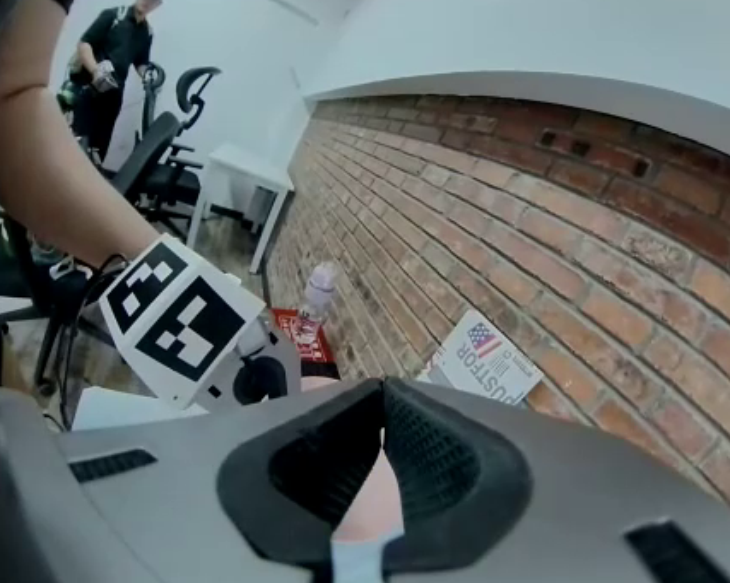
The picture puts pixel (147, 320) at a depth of 125mm.
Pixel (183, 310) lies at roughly 137mm from the camera.
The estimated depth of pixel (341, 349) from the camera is 1005mm.
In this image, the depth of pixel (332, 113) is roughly 1793mm.
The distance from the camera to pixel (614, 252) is 340mm.
